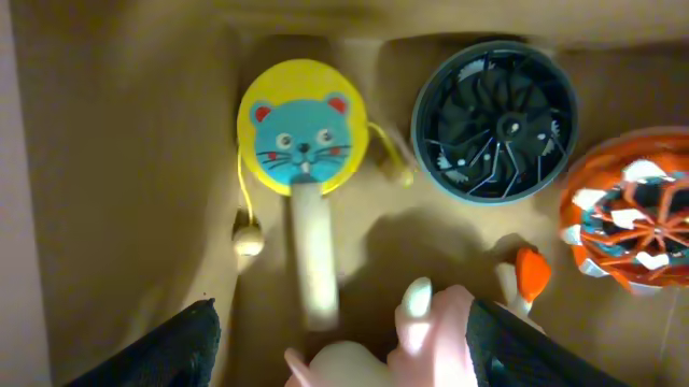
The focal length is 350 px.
A straight line from the dark finned disc at (494, 122) to the pink toy at (424, 335) would be 8.1 cm long.
A straight line from the yellow rattle drum at (298, 128) to pixel (500, 134) would be 7.1 cm long.
A straight line from pixel (240, 26) to the orange-and-white ball at (631, 215) would be 15.1 cm long.
A straight line from pixel (519, 204) to pixel (268, 256) would be 10.6 cm long.
A straight line from pixel (588, 199) to pixel (224, 276) would be 13.6 cm long.
